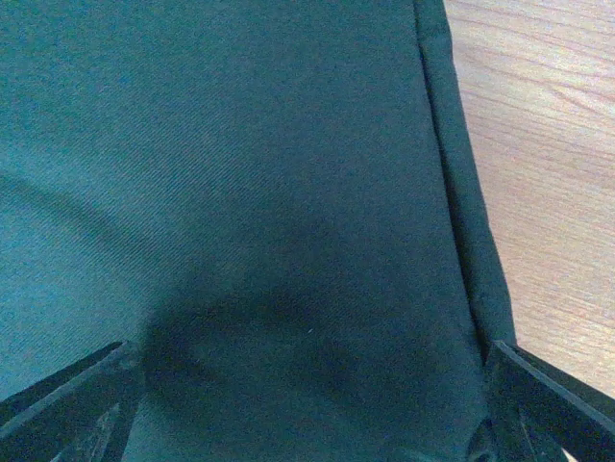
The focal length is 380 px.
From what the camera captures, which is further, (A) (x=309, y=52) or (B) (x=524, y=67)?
(B) (x=524, y=67)

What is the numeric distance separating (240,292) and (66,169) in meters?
0.055

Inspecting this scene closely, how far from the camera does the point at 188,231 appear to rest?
0.099 m

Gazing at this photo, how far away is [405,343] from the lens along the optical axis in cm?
11.5

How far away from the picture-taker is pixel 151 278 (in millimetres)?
96

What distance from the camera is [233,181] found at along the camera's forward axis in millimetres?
102

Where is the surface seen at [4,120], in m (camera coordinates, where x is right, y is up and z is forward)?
(-0.085, 0.031, 0.104)

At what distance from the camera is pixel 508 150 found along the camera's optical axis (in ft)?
0.656

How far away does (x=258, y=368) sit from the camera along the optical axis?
104 mm

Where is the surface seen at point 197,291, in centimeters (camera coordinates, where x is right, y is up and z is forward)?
(-2.9, -1.6, 9.9)

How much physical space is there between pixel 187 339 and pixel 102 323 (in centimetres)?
2.1

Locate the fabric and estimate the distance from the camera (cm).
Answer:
(240, 173), 10.3 cm

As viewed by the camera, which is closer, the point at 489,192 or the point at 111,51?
the point at 111,51

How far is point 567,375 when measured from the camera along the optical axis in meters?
0.074

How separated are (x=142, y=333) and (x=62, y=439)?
0.033 meters

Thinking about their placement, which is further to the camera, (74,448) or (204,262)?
(204,262)

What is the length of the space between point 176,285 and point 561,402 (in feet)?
0.285

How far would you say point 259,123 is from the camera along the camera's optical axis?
113 mm
